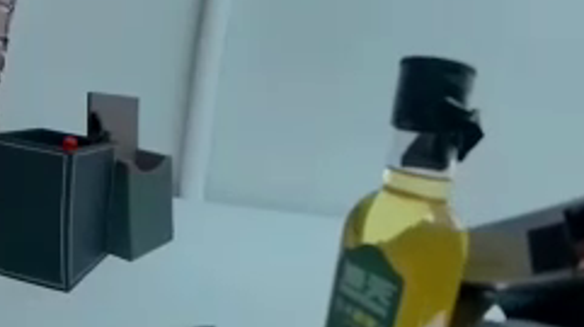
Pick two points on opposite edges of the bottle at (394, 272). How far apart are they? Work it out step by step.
Real span ≈ 4.8 cm
Opposite edges: (336, 261), (458, 285)
Span in pixels = √((458 - 336)² + (285 - 261)²) = 124 px
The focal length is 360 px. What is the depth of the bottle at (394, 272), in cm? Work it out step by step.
Depth = focal length · real span / span in pixels = 360 · 4.8 / 124 = 13.9 cm
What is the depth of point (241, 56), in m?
0.594
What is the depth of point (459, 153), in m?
0.140
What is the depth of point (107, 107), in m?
0.339
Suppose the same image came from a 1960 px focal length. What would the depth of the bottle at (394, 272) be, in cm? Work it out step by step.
Depth = focal length · real span / span in pixels = 1960 · 4.8 / 124 = 75.9 cm
